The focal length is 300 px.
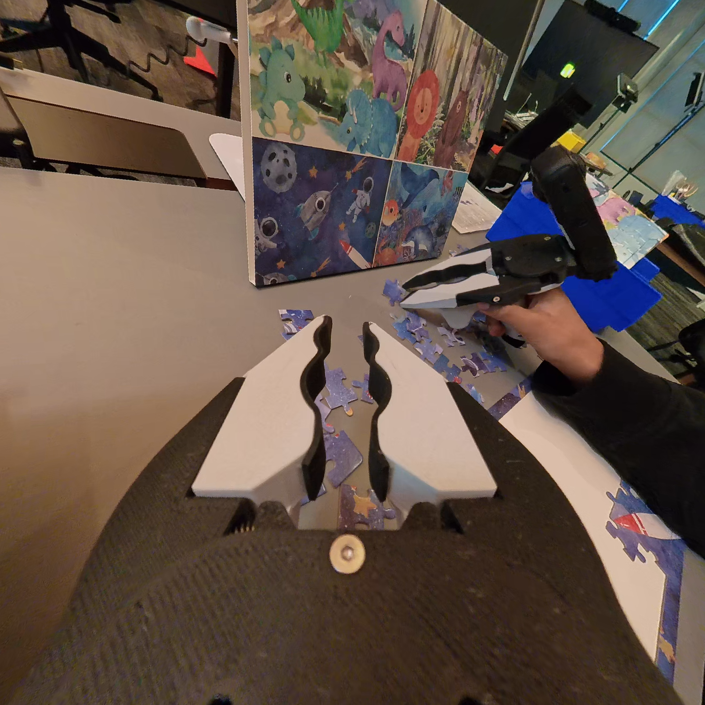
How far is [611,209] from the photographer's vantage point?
2.008 feet

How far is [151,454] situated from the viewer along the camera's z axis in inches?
6.48

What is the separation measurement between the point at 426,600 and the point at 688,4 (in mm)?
7500

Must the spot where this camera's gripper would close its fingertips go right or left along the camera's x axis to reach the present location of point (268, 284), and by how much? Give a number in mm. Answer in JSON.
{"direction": "left", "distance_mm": 76}

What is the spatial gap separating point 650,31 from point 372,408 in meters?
7.30

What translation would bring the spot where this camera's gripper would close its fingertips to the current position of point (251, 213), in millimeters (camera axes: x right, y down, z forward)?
(-78, -92, 75)

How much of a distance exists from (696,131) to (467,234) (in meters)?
6.47

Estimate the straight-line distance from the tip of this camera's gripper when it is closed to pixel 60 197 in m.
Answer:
0.27

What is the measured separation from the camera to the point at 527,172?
216.1 centimetres

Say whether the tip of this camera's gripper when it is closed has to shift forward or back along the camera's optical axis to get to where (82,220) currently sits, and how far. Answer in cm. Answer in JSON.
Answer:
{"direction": "forward", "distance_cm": 7.9}

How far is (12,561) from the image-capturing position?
0.12m

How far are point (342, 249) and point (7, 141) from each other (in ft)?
0.90

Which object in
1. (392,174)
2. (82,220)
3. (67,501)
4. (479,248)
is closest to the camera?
(67,501)

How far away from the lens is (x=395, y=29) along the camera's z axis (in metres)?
0.23

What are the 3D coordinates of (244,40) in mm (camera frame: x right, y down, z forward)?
(-64, -184, 175)

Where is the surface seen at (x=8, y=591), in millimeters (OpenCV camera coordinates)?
(-138, 96, 119)

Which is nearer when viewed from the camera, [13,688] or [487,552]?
[487,552]

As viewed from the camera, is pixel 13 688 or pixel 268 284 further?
pixel 268 284

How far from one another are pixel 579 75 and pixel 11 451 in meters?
6.58

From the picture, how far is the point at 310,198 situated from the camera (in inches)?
9.93

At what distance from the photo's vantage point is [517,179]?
220.3 centimetres

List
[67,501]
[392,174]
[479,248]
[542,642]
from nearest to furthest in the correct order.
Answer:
[542,642]
[67,501]
[392,174]
[479,248]

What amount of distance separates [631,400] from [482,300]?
0.581 ft

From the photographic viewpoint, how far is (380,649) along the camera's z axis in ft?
0.13

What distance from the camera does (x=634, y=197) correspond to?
159.2cm

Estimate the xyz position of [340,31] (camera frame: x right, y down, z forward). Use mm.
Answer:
(-8, -221, 203)
